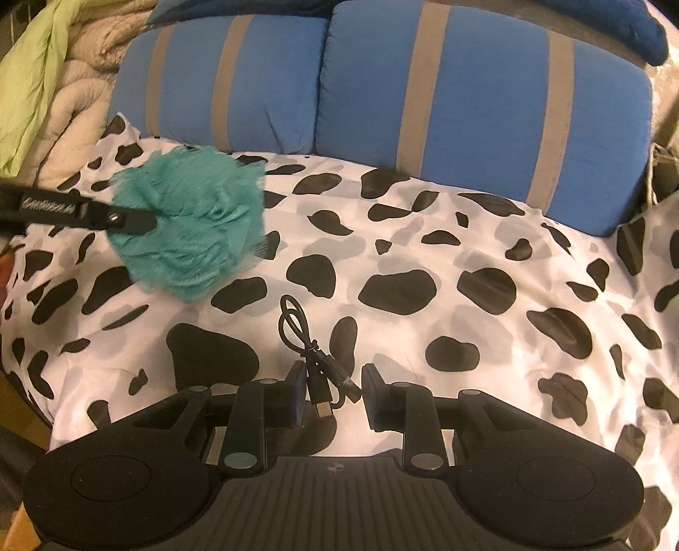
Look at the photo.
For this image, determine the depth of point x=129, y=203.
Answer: 187 mm
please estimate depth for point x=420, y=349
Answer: 278 mm
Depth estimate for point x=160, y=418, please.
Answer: 69 mm
